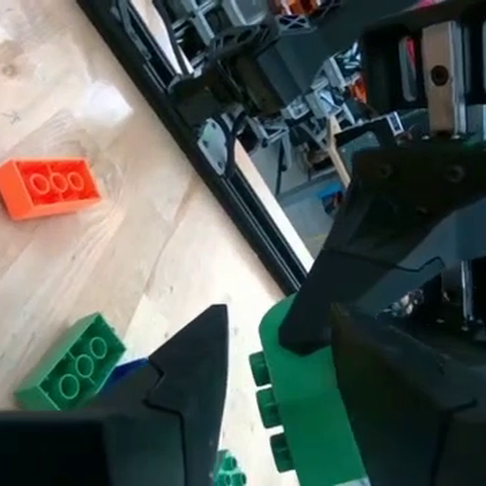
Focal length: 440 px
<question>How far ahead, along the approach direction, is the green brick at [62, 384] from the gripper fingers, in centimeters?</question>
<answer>10.0cm.</answer>
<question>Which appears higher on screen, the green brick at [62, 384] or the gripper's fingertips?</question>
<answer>The gripper's fingertips are higher in the camera image.</answer>
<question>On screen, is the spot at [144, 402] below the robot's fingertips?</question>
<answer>Yes.</answer>
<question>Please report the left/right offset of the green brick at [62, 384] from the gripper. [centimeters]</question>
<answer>Just about 10.6cm to the left.</answer>
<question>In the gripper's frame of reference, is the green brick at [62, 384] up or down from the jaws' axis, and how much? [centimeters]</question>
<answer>Move the gripper 9.9cm down.</answer>
